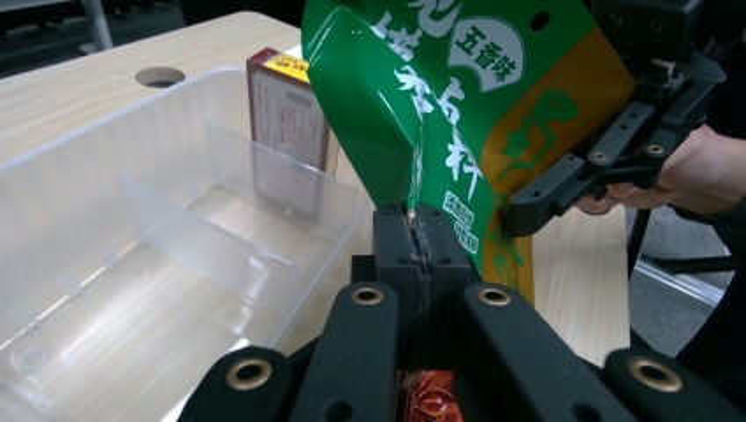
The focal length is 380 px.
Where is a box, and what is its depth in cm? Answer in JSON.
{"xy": [289, 120], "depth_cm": 24.5}
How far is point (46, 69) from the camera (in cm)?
39.0
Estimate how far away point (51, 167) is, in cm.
19.5
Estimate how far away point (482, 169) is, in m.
0.175
